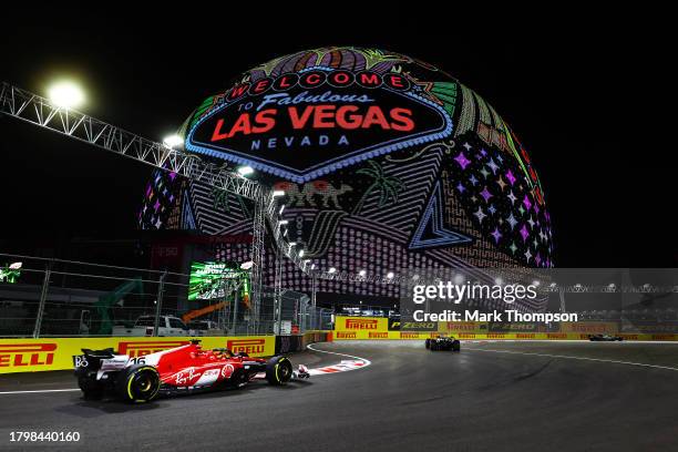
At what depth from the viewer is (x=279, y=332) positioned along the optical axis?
22594 millimetres

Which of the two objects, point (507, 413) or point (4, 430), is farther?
point (507, 413)

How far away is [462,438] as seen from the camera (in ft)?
19.7

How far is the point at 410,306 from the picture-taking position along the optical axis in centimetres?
7531

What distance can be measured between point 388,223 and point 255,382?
67886mm

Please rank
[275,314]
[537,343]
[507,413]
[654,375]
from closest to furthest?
1. [507,413]
2. [654,375]
3. [275,314]
4. [537,343]

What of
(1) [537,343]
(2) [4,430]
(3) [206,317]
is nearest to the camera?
(2) [4,430]

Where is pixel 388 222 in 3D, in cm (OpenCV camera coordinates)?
(786, -62, 7838)

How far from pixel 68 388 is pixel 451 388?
310 inches

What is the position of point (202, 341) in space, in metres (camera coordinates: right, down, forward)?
(-4.53, 3.83, 16.27)

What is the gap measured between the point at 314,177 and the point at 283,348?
2141 inches

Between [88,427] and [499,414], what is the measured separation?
5.81 meters

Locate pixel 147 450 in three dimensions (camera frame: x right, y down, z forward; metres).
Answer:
(-2.02, 2.37, 5.18)

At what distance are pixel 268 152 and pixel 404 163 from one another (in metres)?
21.7

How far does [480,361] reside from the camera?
752 inches

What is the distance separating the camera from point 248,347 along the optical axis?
18.8 metres

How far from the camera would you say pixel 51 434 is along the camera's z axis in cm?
571

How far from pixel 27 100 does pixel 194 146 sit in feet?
209

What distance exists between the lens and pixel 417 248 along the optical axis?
79.1m

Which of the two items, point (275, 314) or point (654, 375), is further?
point (275, 314)

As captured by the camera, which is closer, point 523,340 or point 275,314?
point 275,314

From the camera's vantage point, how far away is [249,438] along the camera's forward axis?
5816 millimetres

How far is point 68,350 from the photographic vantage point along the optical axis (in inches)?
496
